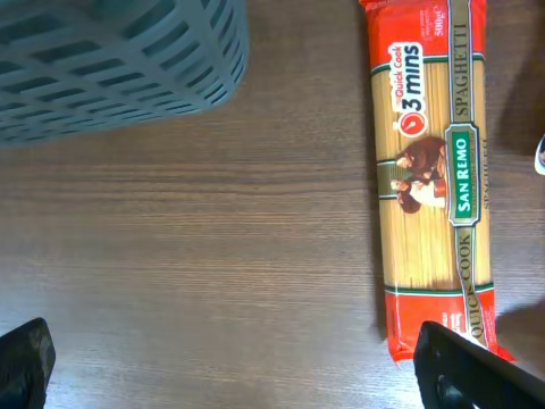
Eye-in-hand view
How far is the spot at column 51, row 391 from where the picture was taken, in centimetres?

36.9 cm.

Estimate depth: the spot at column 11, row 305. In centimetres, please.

37.1 cm.

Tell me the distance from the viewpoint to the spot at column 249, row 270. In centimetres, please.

34.8 cm.

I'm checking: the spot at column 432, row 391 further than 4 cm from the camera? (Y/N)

Y.

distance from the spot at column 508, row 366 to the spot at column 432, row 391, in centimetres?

2.3 cm.

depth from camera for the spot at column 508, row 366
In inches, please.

2.9 in.

